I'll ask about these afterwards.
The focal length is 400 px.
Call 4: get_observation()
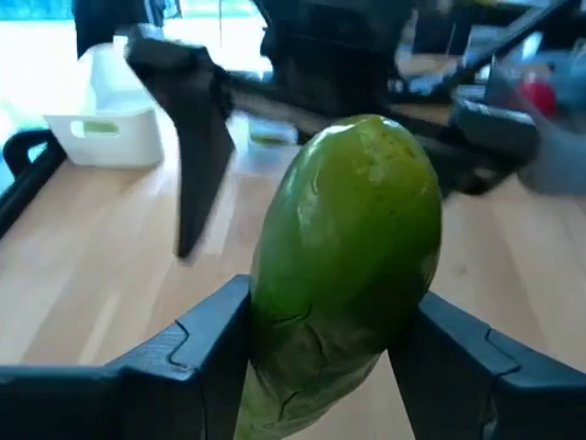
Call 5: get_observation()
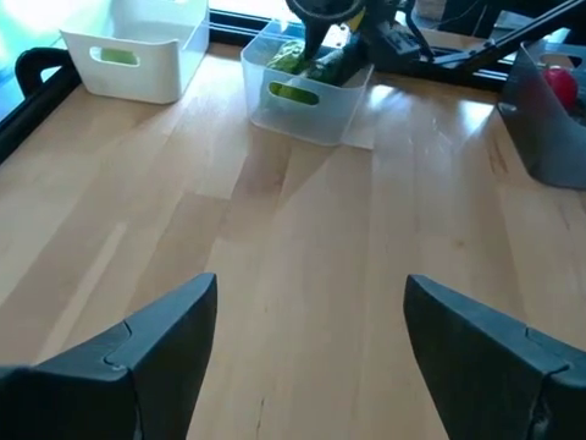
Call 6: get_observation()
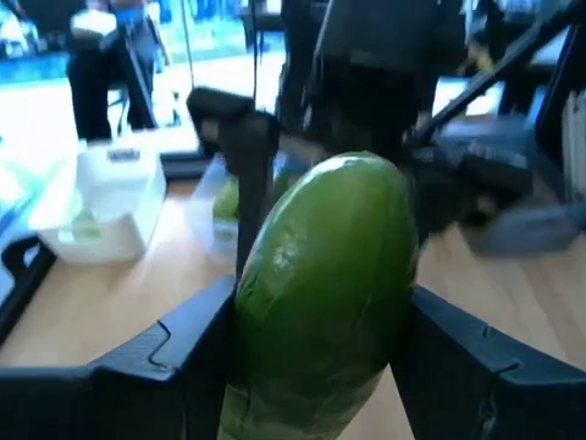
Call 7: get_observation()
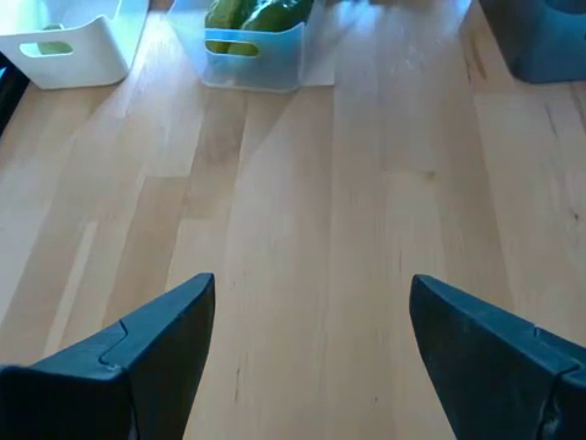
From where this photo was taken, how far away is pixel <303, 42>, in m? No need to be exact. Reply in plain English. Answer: That's 0.38 metres.
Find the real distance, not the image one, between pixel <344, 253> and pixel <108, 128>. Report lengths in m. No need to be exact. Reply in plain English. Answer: 0.30 metres
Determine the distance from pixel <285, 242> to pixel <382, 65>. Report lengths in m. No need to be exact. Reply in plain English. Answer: The distance is about 0.24 metres.
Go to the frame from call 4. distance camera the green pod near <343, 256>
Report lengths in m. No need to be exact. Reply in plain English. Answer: Around 0.07 metres.
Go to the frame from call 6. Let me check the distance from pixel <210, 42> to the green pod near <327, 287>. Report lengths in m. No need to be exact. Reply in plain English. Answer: Somewhere around 3.37 metres.
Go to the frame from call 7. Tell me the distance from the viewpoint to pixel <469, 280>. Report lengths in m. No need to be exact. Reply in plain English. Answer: The depth is 0.32 metres.
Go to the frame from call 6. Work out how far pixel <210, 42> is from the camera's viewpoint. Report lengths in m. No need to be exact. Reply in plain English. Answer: Estimated at 3.07 metres.
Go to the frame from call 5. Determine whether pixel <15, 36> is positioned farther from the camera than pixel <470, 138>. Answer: yes
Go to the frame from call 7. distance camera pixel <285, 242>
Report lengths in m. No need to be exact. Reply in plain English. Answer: Roughly 0.35 metres.
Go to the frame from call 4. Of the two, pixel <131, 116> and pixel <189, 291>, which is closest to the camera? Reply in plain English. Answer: Pixel <189, 291>, by the look of it.
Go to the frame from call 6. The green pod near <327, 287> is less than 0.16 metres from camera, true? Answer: yes
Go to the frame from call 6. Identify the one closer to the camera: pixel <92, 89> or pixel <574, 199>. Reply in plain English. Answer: Pixel <574, 199>, it seems.
